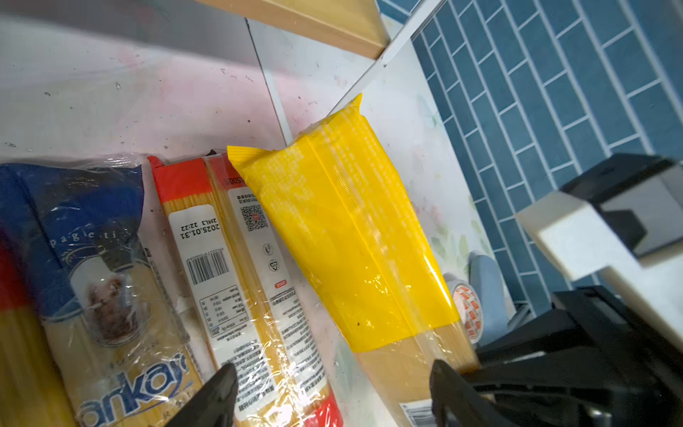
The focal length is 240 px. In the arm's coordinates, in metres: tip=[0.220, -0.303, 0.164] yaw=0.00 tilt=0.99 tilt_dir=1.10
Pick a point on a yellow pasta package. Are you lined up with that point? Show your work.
Yellow pasta package: pixel (326, 185)
Going straight down, the gripper lands at: (245, 345)
Offset right in the image ~ 0.001 m
Offset up in the image ~ 0.080 m
Image right, in the arm's axes = (cos(yaw), sin(yaw)) = (cos(0.00), sin(0.00)) = (1.000, 0.000)
Image up, in the arm's axes = (-sin(yaw), cos(yaw)) = (0.000, 1.000)
Move = offset right * image right + offset up * image up = 0.001 * (1.000, 0.000) + 0.080 * (0.000, 1.000) = (0.001, 0.080) m
New position = tip + move = (0.220, -0.303) + (0.001, 0.080) = (0.221, -0.223) m
Length of the move = sqrt(0.001**2 + 0.080**2) = 0.080 m
Lined up (within 0.02 m)? 0.080 >= 0.02, so no
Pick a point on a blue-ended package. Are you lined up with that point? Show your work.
Blue-ended package: pixel (69, 211)
Going straight down, the gripper lands at: (245, 345)
Offset right in the image ~ -0.121 m
Offset up in the image ~ 0.078 m
Image right, in the arm's axes = (cos(yaw), sin(yaw)) = (cos(0.00), sin(0.00)) = (1.000, 0.000)
Image up, in the arm's axes = (-sin(yaw), cos(yaw)) = (0.000, 1.000)
Move = offset right * image right + offset up * image up = -0.121 * (1.000, 0.000) + 0.078 * (0.000, 1.000) = (-0.121, 0.078) m
New position = tip + move = (0.220, -0.303) + (-0.121, 0.078) = (0.099, -0.225) m
Length of the move = sqrt((-0.121)**2 + 0.078**2) = 0.144 m
Lined up (within 0.02 m)? 0.144 >= 0.02, so no
